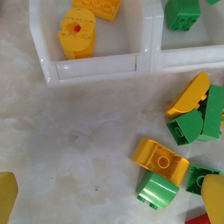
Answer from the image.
[INFO] the yellow brick at <159, 161> offset from the fingertips along pointing direction: 9.6 cm
[INFO] the yellow brick at <159, 161> left or right of hand: right
